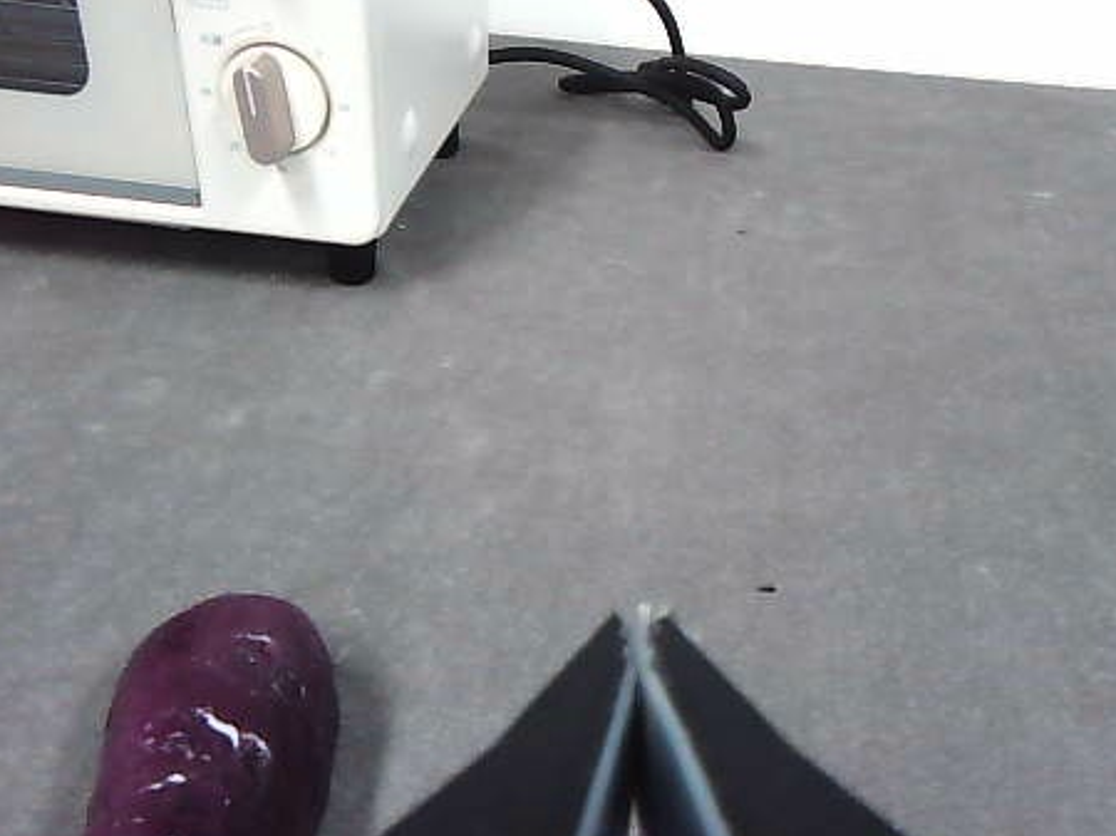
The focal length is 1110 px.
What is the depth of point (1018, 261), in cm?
51.9
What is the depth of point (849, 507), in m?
0.352
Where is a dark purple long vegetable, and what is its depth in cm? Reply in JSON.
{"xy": [221, 725], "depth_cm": 20.9}
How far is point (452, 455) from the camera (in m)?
0.355
